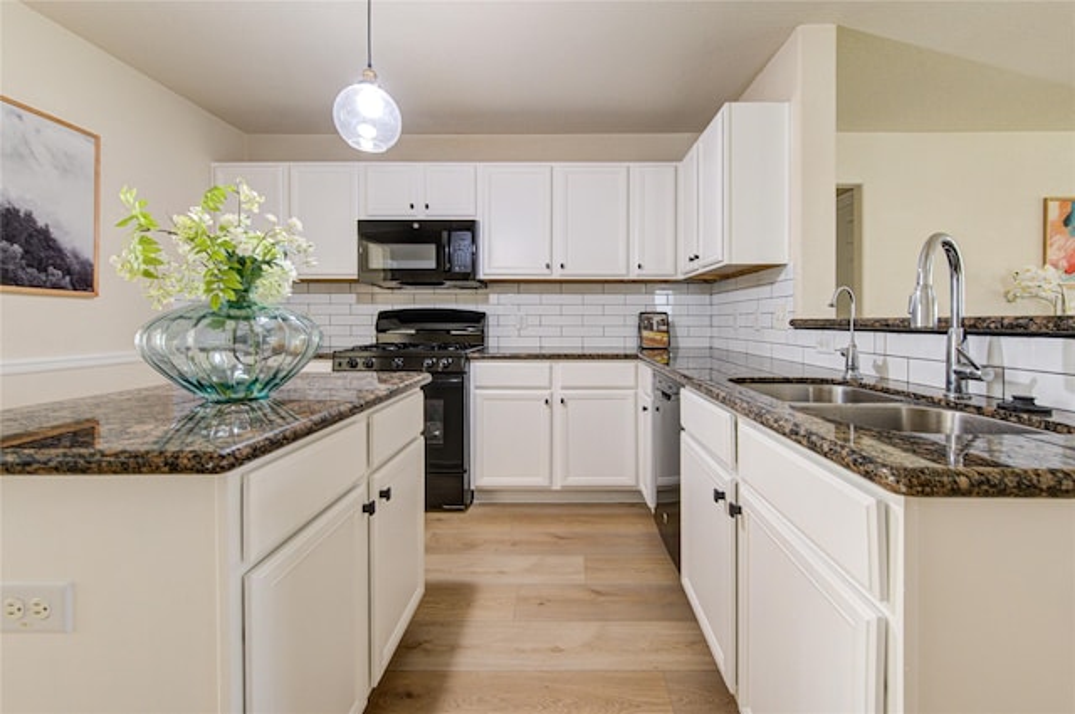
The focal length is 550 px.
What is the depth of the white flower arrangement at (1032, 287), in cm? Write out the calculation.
Edges: (1003, 291), (1070, 308)
Actual size ~ 41.4 cm
Size in the image = sqrt((1070 - 1003)**2 + (308 - 291)**2) = 69 px
Depth = focal length * actual size / size in the image = 550 * 41.4 / 69 = 330.0 cm
